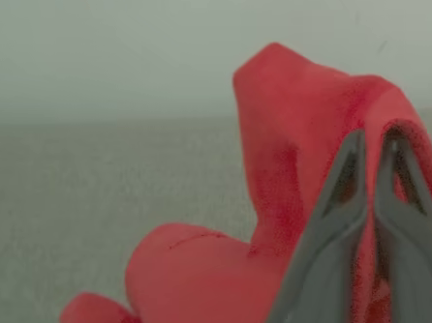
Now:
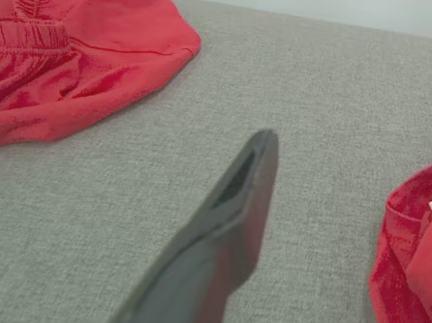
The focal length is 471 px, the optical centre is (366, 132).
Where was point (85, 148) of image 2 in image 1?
out of view
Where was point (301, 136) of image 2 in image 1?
out of view
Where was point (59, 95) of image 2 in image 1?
out of view
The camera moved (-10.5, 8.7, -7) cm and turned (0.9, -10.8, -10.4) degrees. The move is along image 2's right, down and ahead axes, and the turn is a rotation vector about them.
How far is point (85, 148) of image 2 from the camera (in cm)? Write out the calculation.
In image 1: out of view, so can't triangulate
Depth by eye ≈ 25.6 cm
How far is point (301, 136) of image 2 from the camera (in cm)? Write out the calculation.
In image 1: out of view, so can't triangulate
Depth by eye ≈ 28.9 cm
